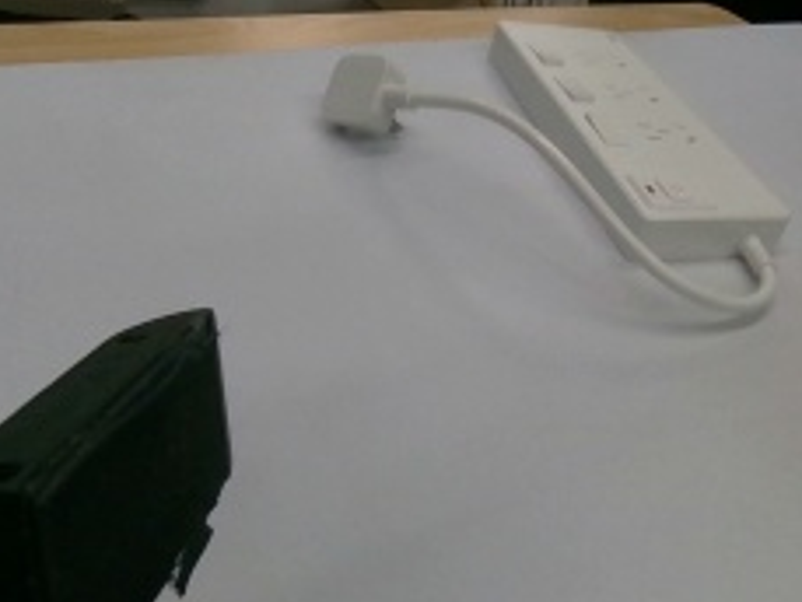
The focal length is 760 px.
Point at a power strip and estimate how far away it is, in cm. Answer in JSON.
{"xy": [674, 180], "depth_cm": 37.1}
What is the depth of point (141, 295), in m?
0.276
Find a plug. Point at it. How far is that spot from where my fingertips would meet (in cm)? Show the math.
Where the fingertips would meet: pixel (545, 344), depth ≈ 11.4 cm
Plug: pixel (362, 92), depth ≈ 36.7 cm
Ahead = object depth - fingertip depth = 36.7 - 11.4 = 25.3 cm
Right of the fingertips ≈ -6.7 cm
Down from the fingertips ≈ -10.5 cm
Total distance = √(ahead² + right² + down²) = √(25.3² + (-6.7)² + (-10.5)²) = 28.2 cm
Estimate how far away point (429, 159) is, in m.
0.386
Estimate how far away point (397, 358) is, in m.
0.277
